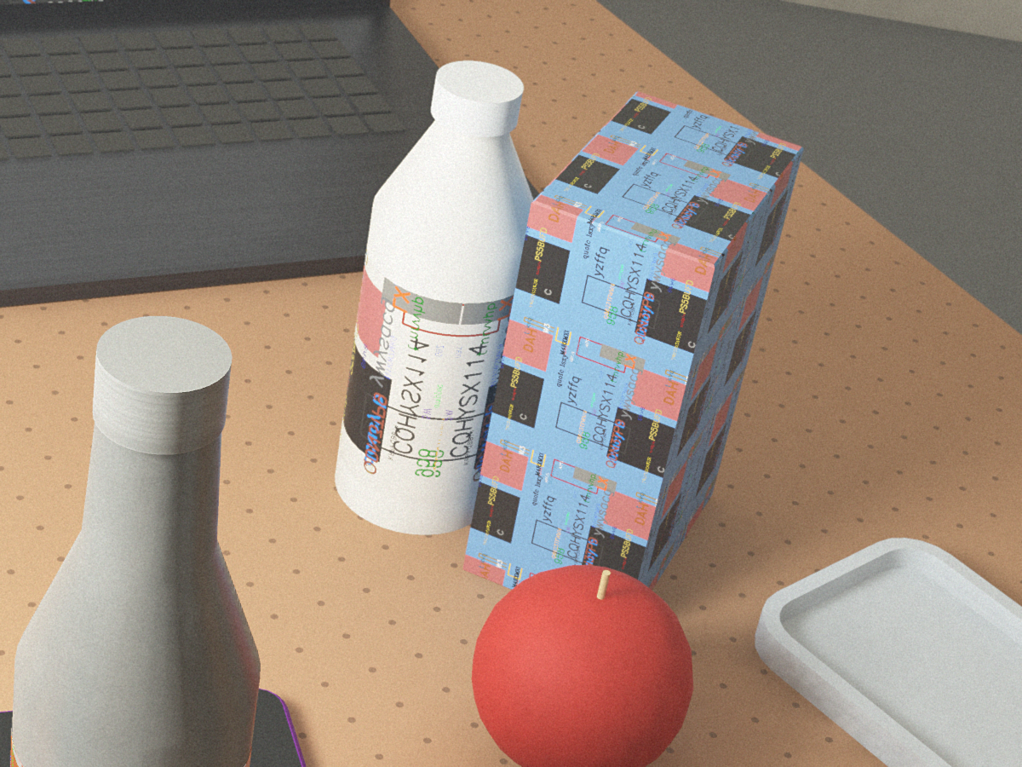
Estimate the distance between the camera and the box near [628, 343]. 28.9 inches
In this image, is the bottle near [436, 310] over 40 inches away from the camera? no
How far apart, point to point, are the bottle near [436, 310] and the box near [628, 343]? 2.9 inches
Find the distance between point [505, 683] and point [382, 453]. 5.4 inches
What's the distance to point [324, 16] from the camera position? 44.9 inches
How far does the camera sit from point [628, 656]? 27.3 inches
